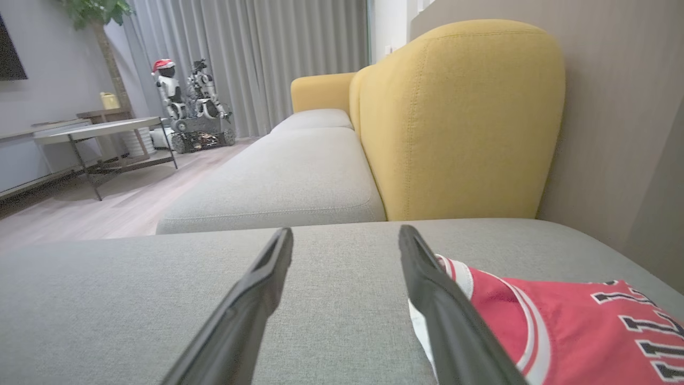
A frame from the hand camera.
Seen from the camera, the surface at x=358, y=254 lies at a depth of 0.35m.
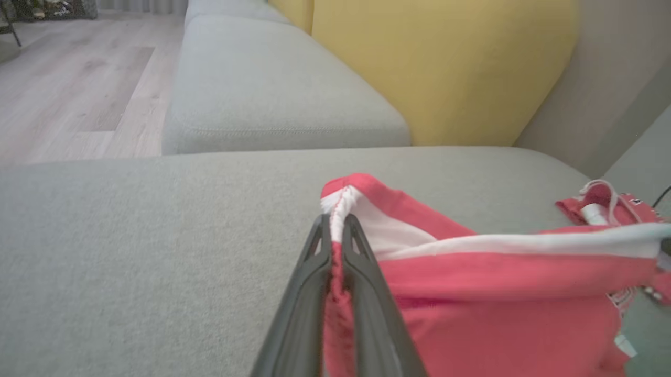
Seen from the camera, the yellow cushion at x=440, y=68 lies at a depth of 0.60m.
